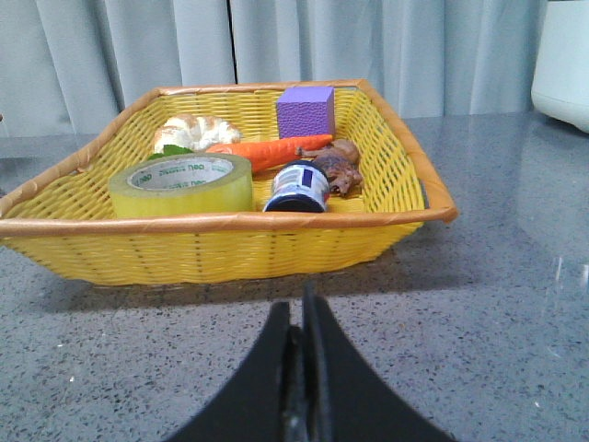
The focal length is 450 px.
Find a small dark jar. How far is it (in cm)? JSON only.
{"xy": [298, 188], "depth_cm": 32.3}
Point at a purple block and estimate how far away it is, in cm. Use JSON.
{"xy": [306, 112], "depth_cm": 51.0}
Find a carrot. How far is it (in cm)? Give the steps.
Pixel: (268, 150)
Endpoints: (269, 141), (272, 167)
Size in pixels = √((272 - 269)² + (167 - 141)²) = 26 px
Real size ≈ 2.8 cm
Depth = focal length × real size / size in pixels = 450 × 2.8 / 26 = 48.5 cm
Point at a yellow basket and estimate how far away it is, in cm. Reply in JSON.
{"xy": [221, 246], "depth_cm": 27.1}
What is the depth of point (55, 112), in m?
0.756
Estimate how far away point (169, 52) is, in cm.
72.9
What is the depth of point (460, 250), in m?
0.333
